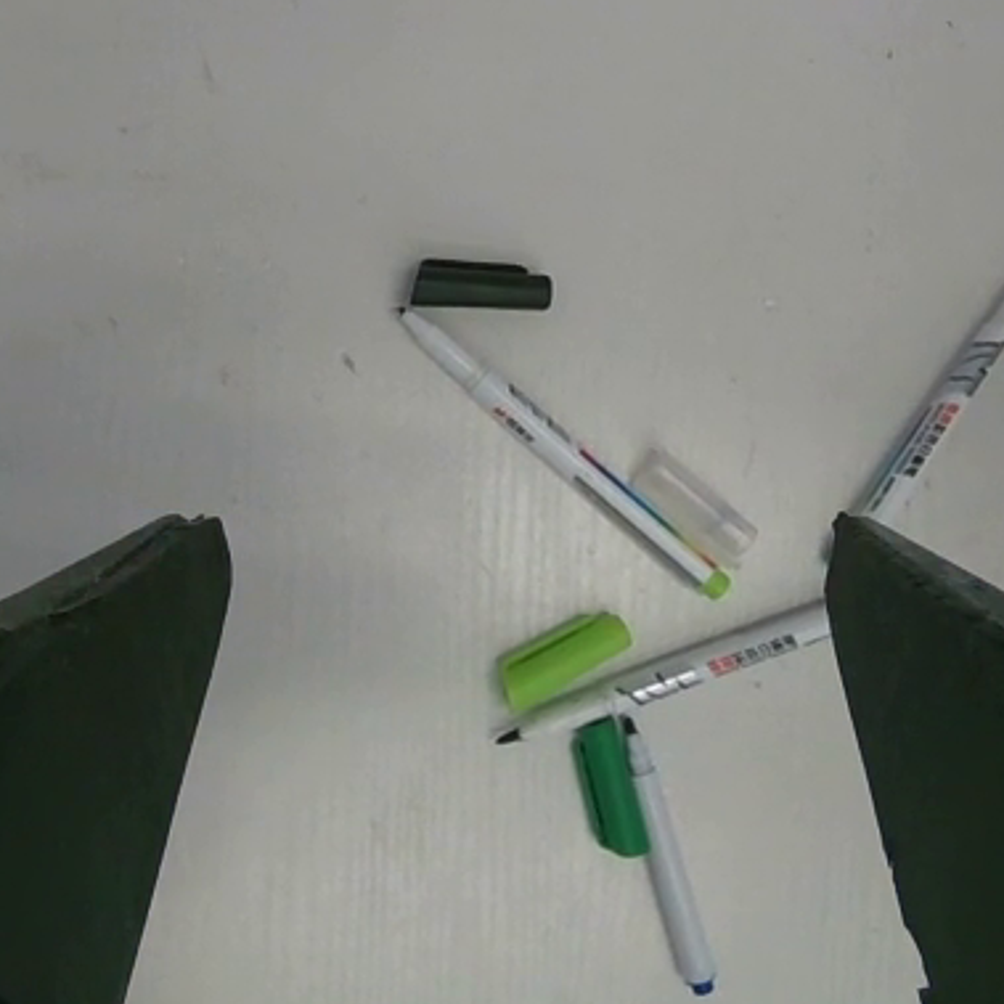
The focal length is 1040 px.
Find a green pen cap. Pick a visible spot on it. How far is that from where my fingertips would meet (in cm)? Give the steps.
Where the fingertips would meet: pixel (520, 539), depth ≈ 14.9 cm
Green pen cap: pixel (600, 745), depth ≈ 30.8 cm
Ahead = object depth - fingertip depth = 30.8 - 14.9 = 15.9 cm
Right of the fingertips ≈ 2.4 cm
Down from the fingertips ≈ 8.1 cm
Total distance = √(ahead² + right² + down²) = √(15.9² + 2.4² + 8.1²) = 18.0 cm
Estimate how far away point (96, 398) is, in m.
0.285
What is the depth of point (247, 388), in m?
0.294
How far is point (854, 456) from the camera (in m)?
0.340
